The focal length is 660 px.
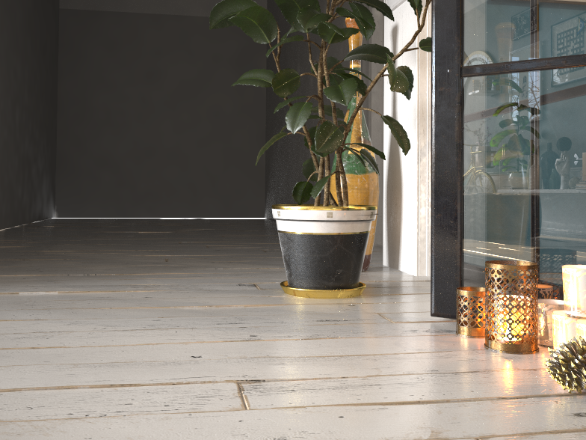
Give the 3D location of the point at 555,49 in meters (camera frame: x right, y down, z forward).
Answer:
(0.64, -0.42, 1.60)

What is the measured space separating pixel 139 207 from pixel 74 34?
233cm

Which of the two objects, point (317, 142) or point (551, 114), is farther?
point (317, 142)

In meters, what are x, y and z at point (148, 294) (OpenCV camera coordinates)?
(-0.47, 0.24, 2.18)

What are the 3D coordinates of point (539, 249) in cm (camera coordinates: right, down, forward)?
(60, 7, 164)

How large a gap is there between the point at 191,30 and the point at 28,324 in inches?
288

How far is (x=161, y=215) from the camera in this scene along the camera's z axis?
27.8 feet

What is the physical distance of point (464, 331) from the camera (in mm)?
1592

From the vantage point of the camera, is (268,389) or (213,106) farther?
(213,106)

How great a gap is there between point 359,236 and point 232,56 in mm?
6828

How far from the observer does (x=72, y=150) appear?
27.0 feet

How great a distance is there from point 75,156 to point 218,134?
182 cm

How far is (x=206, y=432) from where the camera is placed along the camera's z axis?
37.2 inches

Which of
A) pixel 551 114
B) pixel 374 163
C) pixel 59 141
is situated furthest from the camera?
pixel 59 141

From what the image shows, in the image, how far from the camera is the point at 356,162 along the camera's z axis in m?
2.80

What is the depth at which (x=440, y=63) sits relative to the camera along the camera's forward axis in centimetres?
175

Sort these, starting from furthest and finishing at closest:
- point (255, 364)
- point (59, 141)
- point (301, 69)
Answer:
point (59, 141)
point (301, 69)
point (255, 364)

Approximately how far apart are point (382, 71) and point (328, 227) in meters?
0.54

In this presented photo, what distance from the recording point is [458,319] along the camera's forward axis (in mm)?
1610

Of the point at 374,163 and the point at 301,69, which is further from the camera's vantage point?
the point at 301,69

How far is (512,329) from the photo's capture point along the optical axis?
1.42 metres

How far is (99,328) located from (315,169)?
3.59ft

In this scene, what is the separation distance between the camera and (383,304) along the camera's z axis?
2044 millimetres
